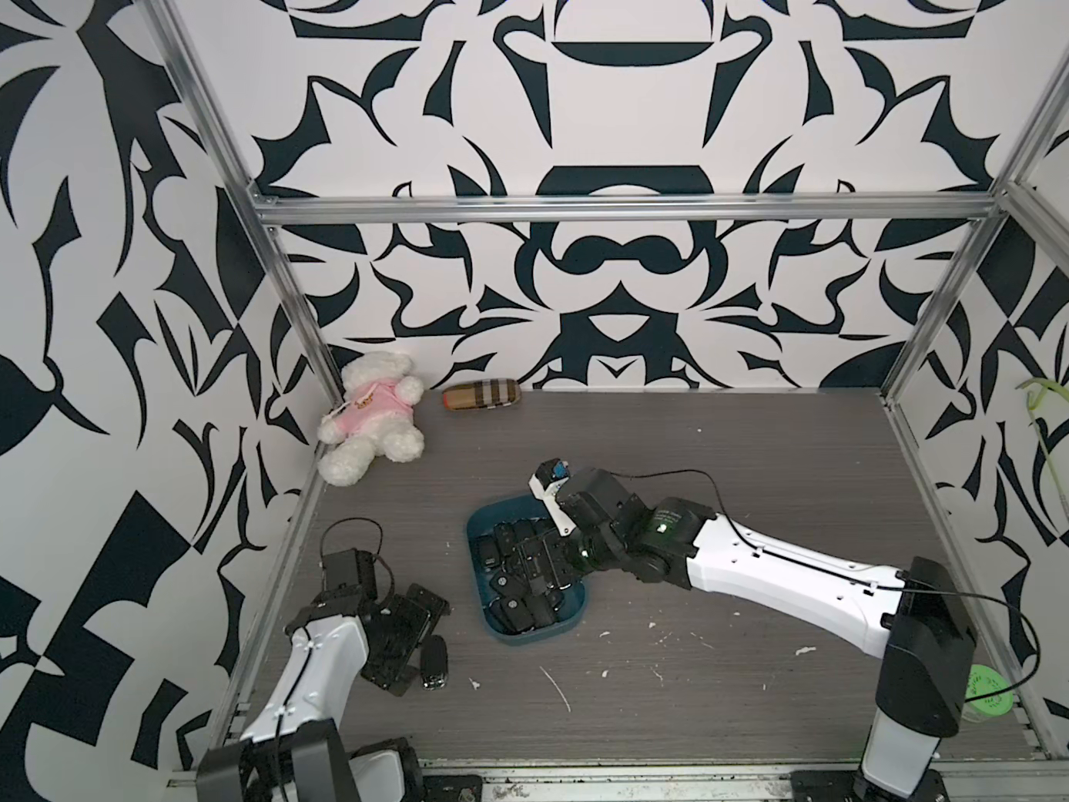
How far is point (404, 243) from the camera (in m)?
0.999
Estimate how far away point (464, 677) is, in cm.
86.2
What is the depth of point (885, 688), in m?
0.474
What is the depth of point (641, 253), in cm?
101.6
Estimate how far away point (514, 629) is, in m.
0.875
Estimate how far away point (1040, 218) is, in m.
0.836
